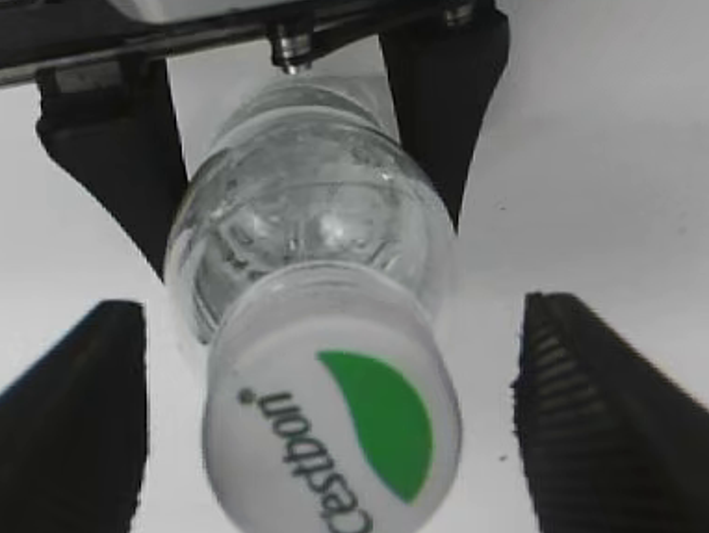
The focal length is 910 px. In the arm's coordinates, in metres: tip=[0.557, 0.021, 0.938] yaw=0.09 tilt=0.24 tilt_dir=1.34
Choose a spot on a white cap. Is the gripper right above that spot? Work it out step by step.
White cap: pixel (331, 442)
Where the gripper would land: (339, 366)
Gap right in the picture ≈ -0.003 m
Gap up in the picture ≈ -0.002 m
Picture right, in the arm's axes = (cos(yaw), sin(yaw)) = (cos(0.09), sin(0.09)) = (0.996, 0.090)
Picture up, in the arm's axes = (-sin(yaw), cos(yaw)) = (-0.090, 0.996)
Move = gap right * picture right + gap up * picture up = -0.003 * (0.996, 0.090) + (-0.002) * (-0.090, 0.996) = (-0.003, -0.002) m
Target = tip + move = (0.557, 0.021) + (-0.003, -0.002) = (0.554, 0.019) m
Distance to move = sqrt((-0.003)^2 + (-0.002)^2) = 0.004 m
Lined up (within 0.02 m)? 0.004 < 0.02, so yes
